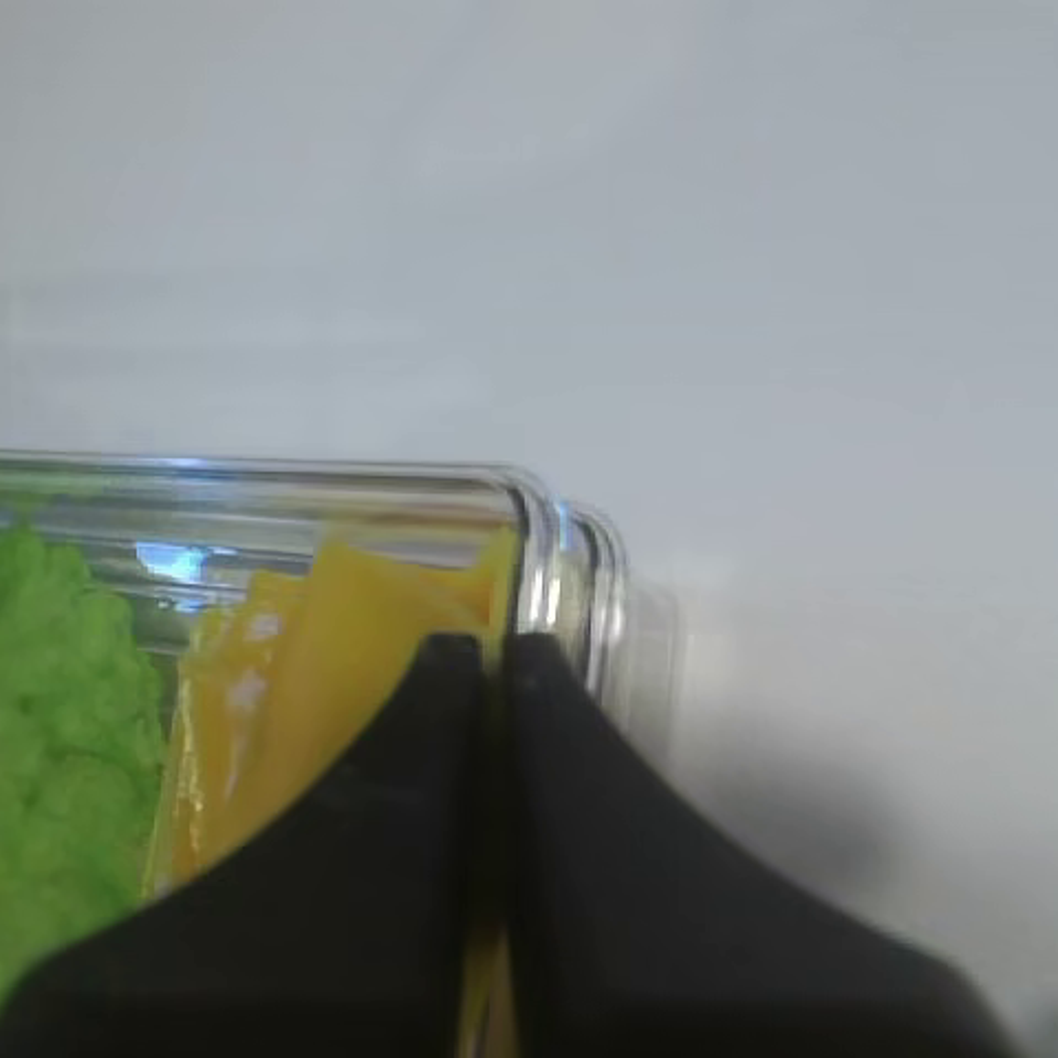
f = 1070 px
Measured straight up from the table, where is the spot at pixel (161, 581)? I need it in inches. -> 1.1
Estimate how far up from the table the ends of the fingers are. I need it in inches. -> 2.9
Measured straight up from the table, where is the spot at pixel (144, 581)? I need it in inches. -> 1.2
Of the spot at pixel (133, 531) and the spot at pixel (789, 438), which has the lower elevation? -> spot at pixel (789, 438)
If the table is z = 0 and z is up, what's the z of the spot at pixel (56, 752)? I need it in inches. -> 1.3
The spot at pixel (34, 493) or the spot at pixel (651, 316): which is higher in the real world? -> spot at pixel (34, 493)
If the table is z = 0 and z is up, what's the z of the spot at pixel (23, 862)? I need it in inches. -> 1.3
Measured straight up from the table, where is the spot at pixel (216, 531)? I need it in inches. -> 1.1
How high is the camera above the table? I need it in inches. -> 7.3
